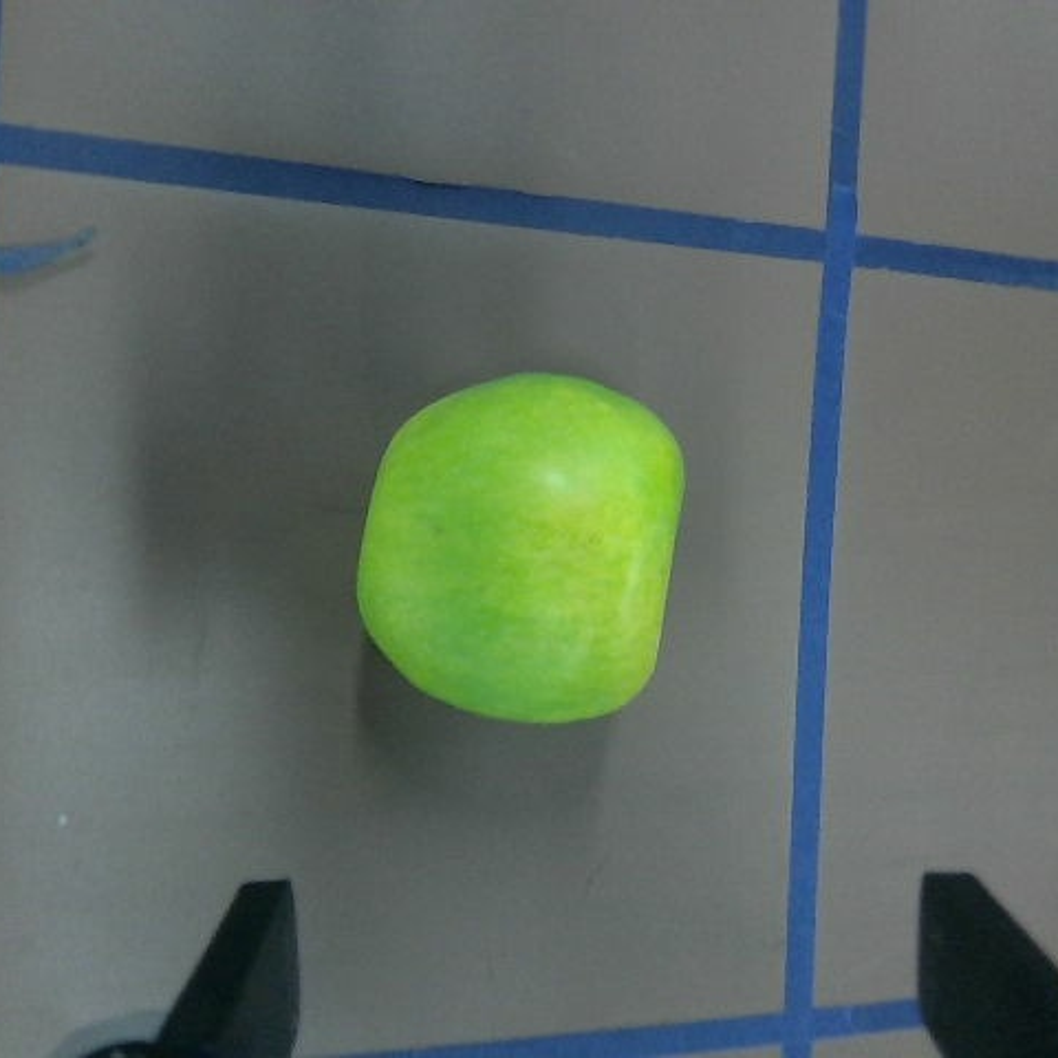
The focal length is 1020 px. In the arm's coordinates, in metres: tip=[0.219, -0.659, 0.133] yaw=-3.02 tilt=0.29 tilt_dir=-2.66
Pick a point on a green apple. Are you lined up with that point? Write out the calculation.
Green apple: at (527, 494)
Going straight down, the gripper lands at: (447, 737)
Offset right in the picture ≈ 0.004 m
Offset up in the picture ≈ 0.065 m
Picture right, in the arm's axes = (cos(yaw), sin(yaw)) = (cos(-3.02), sin(-3.02)) = (-0.993, -0.121)
Picture up, in the arm's axes = (-sin(yaw), cos(yaw)) = (0.121, -0.993)
Move = offset right × picture right + offset up × picture up = 0.004 × (-0.993, -0.121) + 0.065 × (0.121, -0.993) = (0.004, -0.065) m
Goal = tip + move = (0.219, -0.659) + (0.004, -0.065) = (0.223, -0.724) m
Length of the move = √(0.004² + (-0.065)²) = 0.065 m
Lined up (within 0.02 m)? 0.065 ≥ 0.02, so no
